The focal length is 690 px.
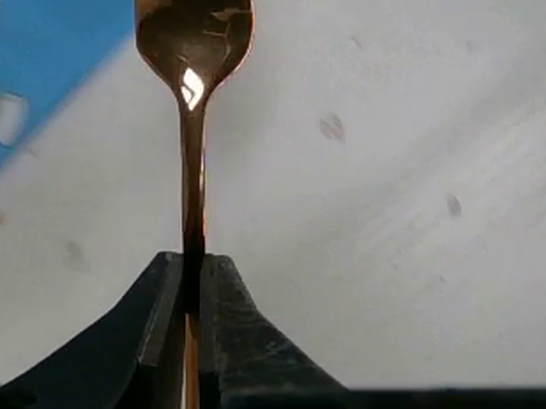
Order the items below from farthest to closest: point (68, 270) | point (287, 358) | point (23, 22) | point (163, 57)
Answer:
point (68, 270) > point (23, 22) > point (163, 57) > point (287, 358)

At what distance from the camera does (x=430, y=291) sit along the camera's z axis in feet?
0.746

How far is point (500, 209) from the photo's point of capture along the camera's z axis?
0.730 feet

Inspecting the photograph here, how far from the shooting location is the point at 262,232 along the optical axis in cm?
21.9

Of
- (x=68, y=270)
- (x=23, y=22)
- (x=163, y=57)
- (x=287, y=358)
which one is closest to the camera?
(x=287, y=358)

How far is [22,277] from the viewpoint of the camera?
0.217m

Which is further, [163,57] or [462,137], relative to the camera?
[462,137]

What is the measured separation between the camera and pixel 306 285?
22.4cm

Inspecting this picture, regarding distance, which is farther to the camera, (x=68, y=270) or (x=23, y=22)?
(x=68, y=270)

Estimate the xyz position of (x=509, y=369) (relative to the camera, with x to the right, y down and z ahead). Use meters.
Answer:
(0.078, 0.054, 0.236)

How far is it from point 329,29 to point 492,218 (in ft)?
0.257

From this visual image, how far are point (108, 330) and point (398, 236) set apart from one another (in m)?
0.139

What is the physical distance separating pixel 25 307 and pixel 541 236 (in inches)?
6.57

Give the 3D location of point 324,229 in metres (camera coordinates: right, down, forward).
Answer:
(0.016, 0.008, 0.220)

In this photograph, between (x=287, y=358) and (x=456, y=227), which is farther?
(x=456, y=227)

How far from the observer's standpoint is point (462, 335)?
232 millimetres

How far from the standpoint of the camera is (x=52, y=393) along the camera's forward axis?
0.242ft

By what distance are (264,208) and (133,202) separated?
0.041m

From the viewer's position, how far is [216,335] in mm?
96

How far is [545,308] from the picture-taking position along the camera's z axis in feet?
0.760

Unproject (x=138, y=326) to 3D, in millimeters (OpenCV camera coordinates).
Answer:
(-19, 18, 99)

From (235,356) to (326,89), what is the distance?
13.4cm

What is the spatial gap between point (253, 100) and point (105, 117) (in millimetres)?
45
